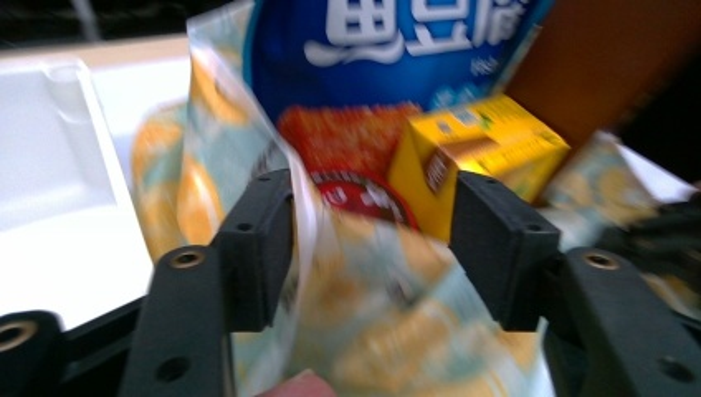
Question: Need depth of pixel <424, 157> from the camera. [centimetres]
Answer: approx. 14.6 cm

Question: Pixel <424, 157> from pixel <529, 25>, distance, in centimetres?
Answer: approx. 10.6 cm

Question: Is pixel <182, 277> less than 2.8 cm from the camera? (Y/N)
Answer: N

